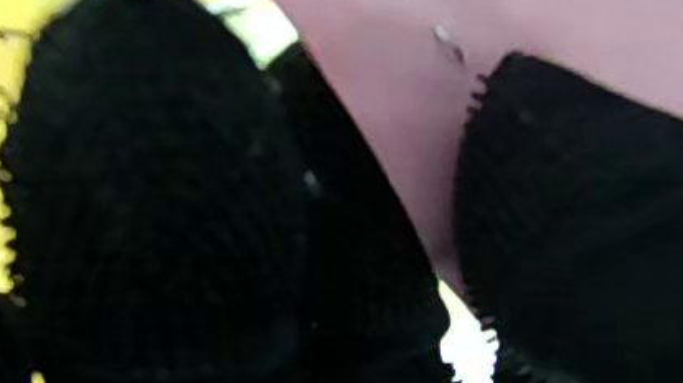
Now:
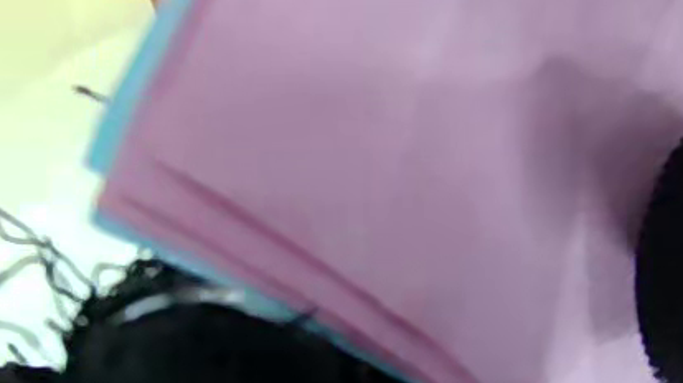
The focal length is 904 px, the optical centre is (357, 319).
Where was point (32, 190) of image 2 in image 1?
out of view
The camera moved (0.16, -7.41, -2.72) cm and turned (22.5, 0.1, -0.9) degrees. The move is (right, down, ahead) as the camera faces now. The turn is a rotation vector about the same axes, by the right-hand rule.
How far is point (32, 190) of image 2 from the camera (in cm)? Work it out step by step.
Match in image 1: out of view, so can't triangulate
Depth ~ 45.7 cm
